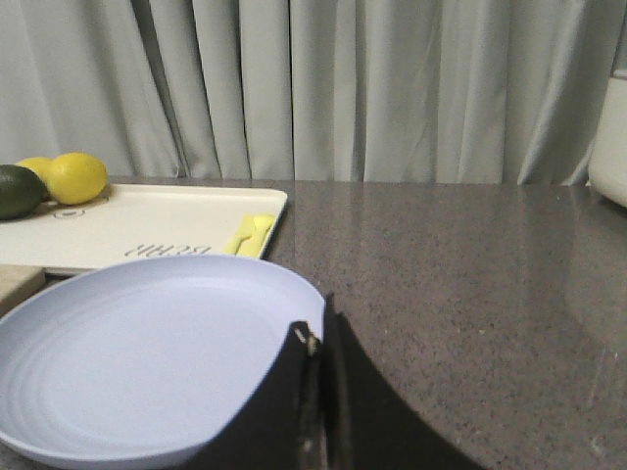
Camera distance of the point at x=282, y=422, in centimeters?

7.2

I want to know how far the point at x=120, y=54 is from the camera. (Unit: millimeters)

725

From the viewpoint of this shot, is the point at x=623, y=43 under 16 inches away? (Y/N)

N

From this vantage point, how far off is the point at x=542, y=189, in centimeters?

72.5

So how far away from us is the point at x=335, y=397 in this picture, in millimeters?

81

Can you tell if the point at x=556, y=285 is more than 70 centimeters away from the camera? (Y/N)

N

